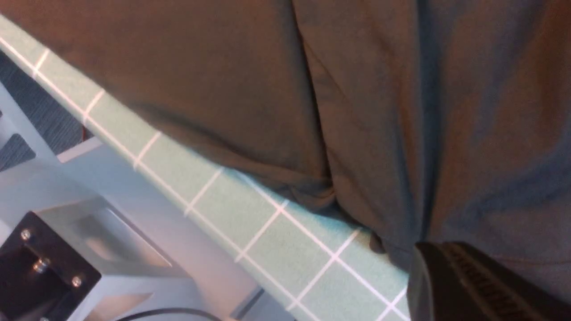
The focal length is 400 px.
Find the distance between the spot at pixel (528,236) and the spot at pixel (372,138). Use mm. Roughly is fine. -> 114 mm
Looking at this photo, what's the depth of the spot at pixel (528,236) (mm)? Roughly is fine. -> 255 mm
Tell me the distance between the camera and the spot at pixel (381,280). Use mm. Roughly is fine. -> 279 mm
